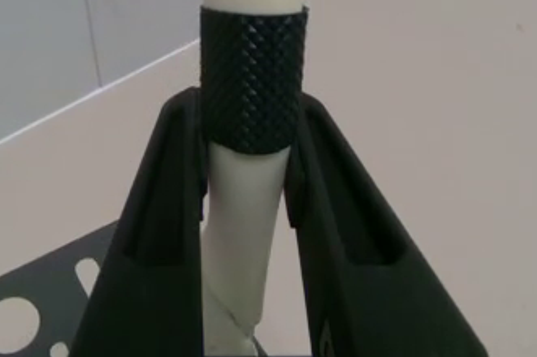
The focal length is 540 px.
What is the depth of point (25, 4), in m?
0.445
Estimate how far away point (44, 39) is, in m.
0.477
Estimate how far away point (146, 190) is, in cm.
9.6
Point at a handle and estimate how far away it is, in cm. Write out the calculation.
Pixel: (253, 21)
Opposite edges: (251, 153), (253, 15)
Apparent span = √((253 − 251)² + (153 − 15)²) = 138 px
Physical span ≈ 2.7 cm
Depth = focal length × physical span ÷ apparent span = 540 × 2.7 ÷ 138 = 10.6 cm
